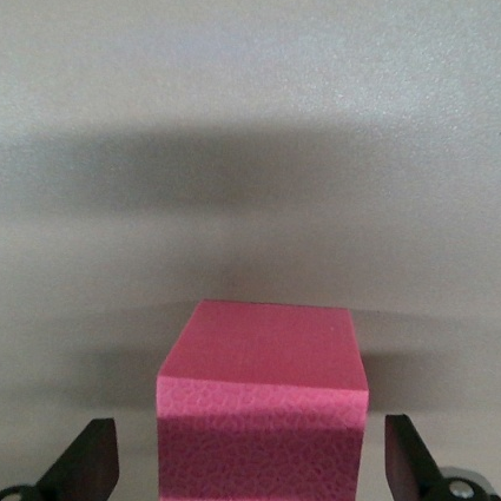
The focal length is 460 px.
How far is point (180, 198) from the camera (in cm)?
17.1
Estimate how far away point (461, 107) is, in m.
0.157
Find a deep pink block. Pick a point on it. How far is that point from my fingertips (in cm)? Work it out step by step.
Where the fingertips would meet: at (252, 423), depth ≈ 16.4 cm
Deep pink block: at (262, 388), depth ≈ 12.5 cm
Forward = object depth - fingertip depth = 12.5 - 16.4 = -3.9 cm
Right of the fingertips ≈ 0.5 cm
Down from the fingertips ≈ -2.4 cm
Total distance = sqrt(forward^2 + right^2 + down^2) = sqrt((-3.9)^2 + 0.5^2 + (-2.4)^2) = 4.6 cm
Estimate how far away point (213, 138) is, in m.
0.164
